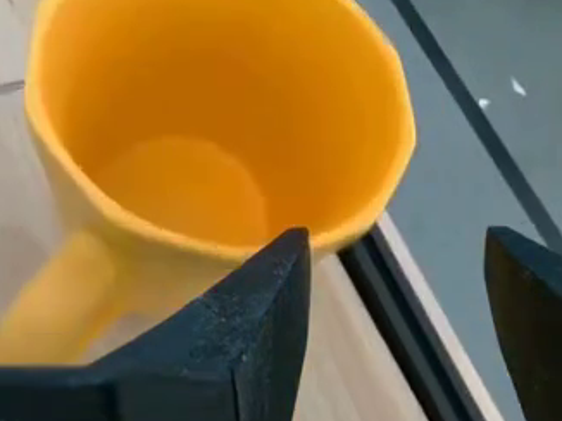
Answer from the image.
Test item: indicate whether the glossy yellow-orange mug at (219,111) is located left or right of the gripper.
Horizontally, the glossy yellow-orange mug at (219,111) is offset from the gripper to the left.
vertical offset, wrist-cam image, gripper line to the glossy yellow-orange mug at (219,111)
In the end effector frame, the vertical misalignment between the approach axis and the glossy yellow-orange mug at (219,111) is 0.7 cm up.
